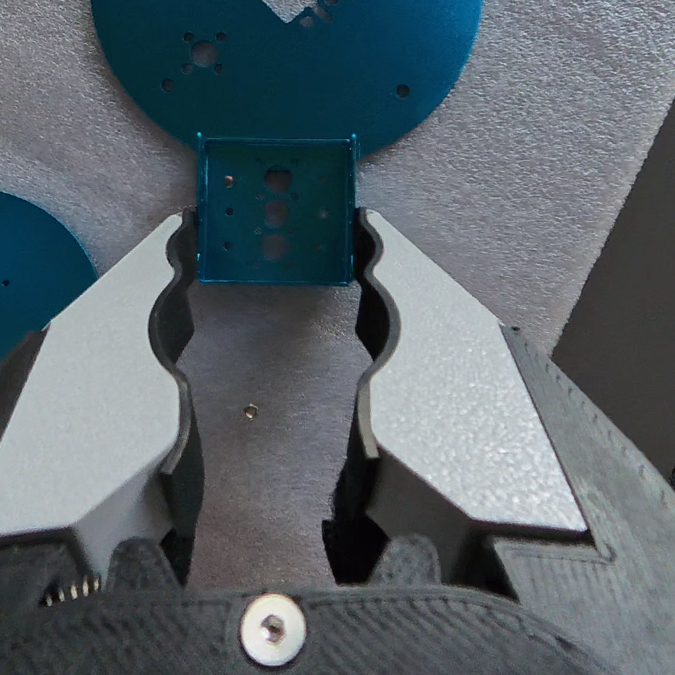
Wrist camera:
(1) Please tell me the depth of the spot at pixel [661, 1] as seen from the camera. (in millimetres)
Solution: about 163 millimetres
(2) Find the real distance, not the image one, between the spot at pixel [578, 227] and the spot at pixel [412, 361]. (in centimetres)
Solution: about 10.2 centimetres
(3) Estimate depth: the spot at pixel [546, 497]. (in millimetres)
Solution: about 73 millimetres
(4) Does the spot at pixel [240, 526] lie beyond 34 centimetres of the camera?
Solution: nope
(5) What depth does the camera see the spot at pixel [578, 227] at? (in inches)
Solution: about 6.4 inches
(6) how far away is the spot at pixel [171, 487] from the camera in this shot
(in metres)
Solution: about 0.073 metres
